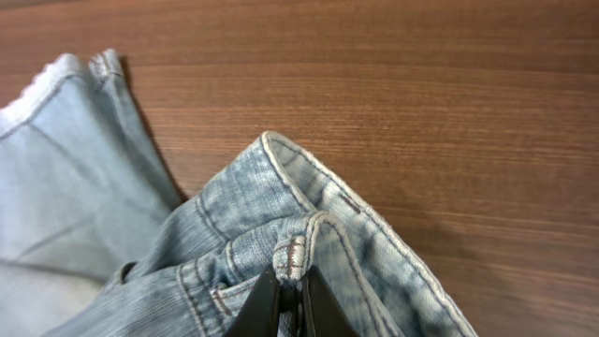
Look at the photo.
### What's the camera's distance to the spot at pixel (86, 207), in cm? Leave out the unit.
21.9

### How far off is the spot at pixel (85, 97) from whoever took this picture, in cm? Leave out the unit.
24.6

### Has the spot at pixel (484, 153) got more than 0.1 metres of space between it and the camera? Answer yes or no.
Yes

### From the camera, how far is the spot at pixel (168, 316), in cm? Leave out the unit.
15.4

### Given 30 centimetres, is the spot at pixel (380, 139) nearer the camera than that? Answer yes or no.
Yes

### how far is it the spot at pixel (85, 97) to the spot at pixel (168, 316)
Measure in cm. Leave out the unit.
19.4

